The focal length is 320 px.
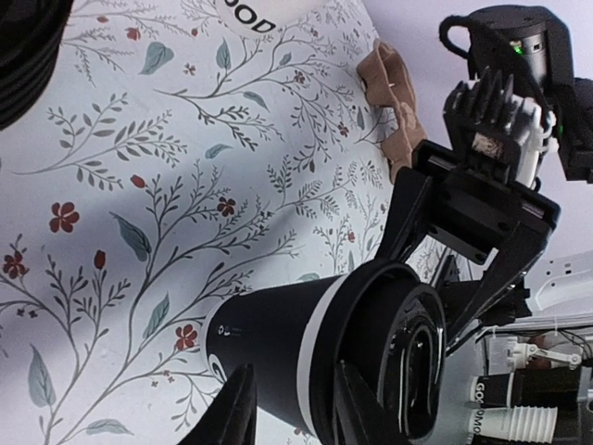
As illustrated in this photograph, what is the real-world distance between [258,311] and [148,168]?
0.342ft

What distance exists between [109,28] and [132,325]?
7.27 inches

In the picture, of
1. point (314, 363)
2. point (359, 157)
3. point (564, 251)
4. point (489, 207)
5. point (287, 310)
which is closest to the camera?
point (314, 363)

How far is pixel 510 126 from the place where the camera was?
0.092 meters

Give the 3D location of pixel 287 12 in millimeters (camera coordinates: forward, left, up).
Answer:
(213, 5, 162)

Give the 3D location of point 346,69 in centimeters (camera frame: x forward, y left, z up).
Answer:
(36.5, -6.7, 18.6)

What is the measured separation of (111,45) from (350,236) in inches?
10.20

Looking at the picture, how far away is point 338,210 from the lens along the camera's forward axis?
0.976ft

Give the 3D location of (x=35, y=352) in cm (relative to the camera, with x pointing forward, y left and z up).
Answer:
(10.7, 12.4, -6.5)

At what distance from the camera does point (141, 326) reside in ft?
0.497

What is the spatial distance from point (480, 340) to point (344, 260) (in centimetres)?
63.5

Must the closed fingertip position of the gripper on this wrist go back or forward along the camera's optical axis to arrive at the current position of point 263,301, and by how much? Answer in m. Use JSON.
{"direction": "forward", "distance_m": 0.049}

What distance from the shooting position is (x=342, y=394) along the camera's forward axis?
0.078 metres

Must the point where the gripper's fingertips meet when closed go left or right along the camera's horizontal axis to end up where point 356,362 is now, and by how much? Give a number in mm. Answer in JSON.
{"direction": "right", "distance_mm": 20}

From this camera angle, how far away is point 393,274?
0.126 metres

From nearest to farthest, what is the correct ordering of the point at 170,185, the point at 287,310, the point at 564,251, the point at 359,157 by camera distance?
the point at 287,310, the point at 170,185, the point at 359,157, the point at 564,251

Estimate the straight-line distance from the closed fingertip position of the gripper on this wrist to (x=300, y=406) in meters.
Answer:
0.014

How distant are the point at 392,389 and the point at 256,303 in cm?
7.3

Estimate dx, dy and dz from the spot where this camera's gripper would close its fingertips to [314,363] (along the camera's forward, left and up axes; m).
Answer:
(0.002, -0.006, 0.004)

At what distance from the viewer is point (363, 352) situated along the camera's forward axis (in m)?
0.095

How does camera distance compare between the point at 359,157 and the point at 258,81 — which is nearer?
the point at 258,81

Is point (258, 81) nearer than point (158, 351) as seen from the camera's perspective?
No

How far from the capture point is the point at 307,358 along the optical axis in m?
0.099

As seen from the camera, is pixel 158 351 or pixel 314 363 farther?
pixel 158 351

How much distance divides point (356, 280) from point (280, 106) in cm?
19.5

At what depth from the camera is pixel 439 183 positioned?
183mm

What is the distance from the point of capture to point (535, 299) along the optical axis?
0.326 metres
